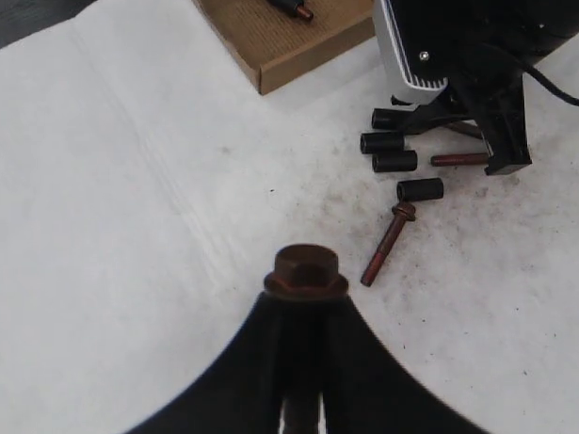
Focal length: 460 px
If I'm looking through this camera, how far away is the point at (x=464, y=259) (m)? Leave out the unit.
0.371
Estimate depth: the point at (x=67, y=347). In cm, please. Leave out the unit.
34.0
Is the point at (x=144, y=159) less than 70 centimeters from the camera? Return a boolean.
true
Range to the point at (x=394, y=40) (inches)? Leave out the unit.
9.3
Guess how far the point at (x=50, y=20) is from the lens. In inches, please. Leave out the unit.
16.7
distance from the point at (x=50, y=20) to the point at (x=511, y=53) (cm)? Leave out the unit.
39.2
